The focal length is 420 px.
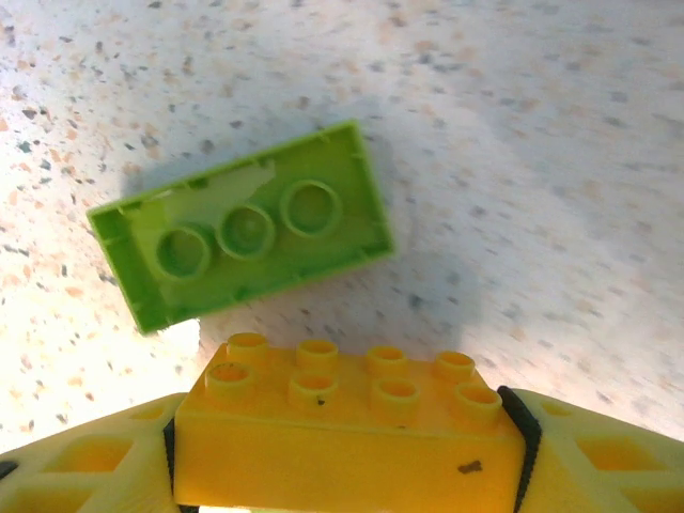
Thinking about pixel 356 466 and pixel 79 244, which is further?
pixel 79 244

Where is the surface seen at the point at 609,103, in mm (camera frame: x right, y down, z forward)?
(67, -39, 103)

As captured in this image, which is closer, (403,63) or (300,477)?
(300,477)

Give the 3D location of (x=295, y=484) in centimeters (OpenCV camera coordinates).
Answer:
(-0.9, 4.0, 7.4)

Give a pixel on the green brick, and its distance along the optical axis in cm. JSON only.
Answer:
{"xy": [246, 230], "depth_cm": 9.7}

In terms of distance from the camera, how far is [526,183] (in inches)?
4.21

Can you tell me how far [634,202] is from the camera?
0.357 ft

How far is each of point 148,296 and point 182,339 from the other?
0.020 m

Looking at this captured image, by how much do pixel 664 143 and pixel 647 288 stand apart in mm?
38

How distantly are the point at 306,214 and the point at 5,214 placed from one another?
78mm

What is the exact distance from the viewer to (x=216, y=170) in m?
0.092

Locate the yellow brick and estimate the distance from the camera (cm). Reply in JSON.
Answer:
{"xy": [342, 428], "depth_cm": 7.3}

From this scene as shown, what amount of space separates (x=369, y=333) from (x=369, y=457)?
44 millimetres

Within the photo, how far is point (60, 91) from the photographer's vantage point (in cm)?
10.0

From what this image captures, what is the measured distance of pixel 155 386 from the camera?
0.116m

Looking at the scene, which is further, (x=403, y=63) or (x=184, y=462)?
(x=403, y=63)

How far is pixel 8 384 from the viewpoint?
115mm

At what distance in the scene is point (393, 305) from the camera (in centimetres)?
11.3

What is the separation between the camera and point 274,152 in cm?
9.3
